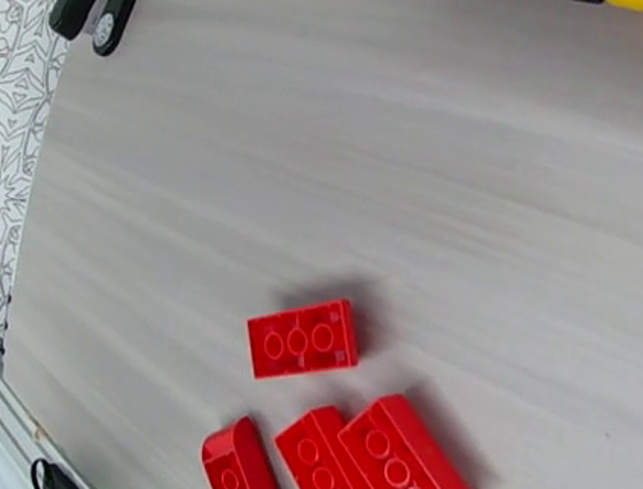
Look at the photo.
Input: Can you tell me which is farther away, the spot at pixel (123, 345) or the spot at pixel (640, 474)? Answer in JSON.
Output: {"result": "spot at pixel (123, 345)"}
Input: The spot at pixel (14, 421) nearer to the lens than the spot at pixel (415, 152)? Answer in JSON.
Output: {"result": false}
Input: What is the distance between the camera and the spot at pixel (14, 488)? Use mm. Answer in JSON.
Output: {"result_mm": 562}
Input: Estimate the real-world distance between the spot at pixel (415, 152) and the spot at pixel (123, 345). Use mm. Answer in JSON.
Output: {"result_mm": 261}
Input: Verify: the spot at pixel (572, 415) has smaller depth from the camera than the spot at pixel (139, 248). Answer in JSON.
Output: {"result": true}
